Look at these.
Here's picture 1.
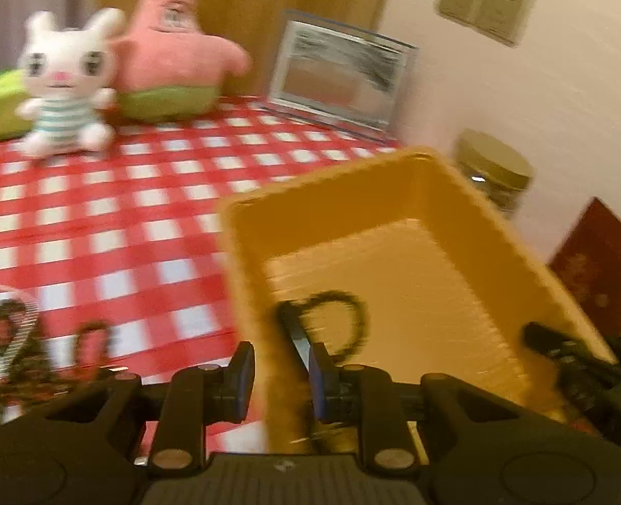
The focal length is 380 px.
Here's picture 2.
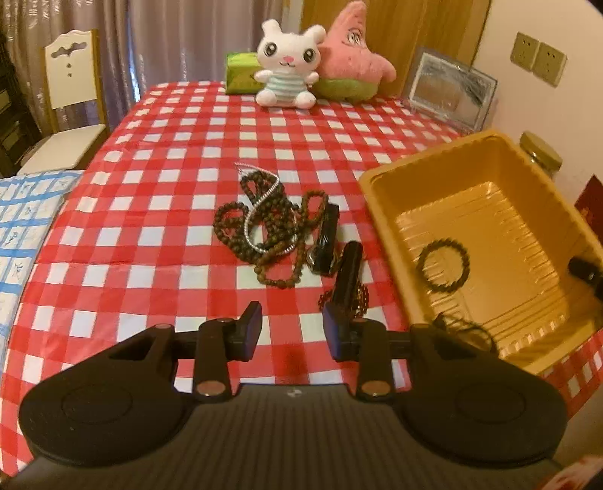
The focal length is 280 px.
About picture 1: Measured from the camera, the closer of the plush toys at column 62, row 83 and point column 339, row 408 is point column 339, row 408.
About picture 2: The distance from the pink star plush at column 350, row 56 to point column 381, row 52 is 162 millimetres.
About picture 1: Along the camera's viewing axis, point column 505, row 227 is 257 millimetres out.
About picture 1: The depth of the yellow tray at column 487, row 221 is 270 millimetres.
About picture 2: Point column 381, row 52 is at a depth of 553 millimetres.
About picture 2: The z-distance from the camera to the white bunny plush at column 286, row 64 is 433 millimetres.
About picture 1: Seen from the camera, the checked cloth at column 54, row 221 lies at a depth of 305 millimetres.
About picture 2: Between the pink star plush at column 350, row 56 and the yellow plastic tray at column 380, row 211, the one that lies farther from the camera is the pink star plush.
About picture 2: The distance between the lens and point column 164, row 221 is 281 millimetres.
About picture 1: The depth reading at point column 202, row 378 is 89 millimetres.
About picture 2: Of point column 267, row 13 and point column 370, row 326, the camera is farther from point column 267, row 13.
